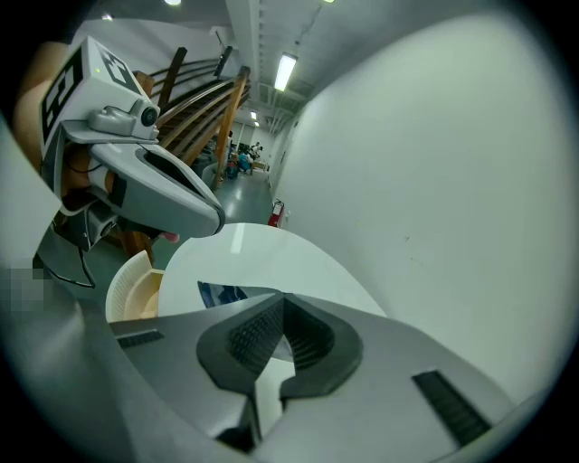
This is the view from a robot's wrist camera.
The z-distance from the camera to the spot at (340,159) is 83 cm.
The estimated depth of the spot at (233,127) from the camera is 401 cm.
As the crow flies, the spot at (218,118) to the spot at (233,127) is 311 cm.
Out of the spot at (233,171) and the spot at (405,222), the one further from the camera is the spot at (233,171).
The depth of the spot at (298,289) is 35 cm.
